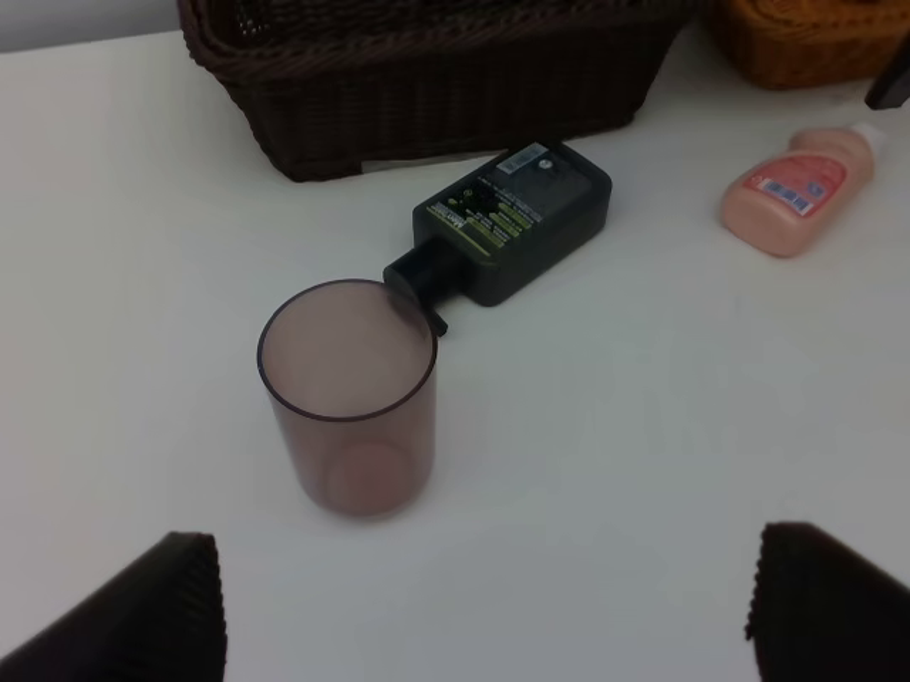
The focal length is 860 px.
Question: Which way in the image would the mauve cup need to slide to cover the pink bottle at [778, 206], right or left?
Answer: right

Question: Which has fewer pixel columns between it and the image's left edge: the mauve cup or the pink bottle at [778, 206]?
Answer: the mauve cup

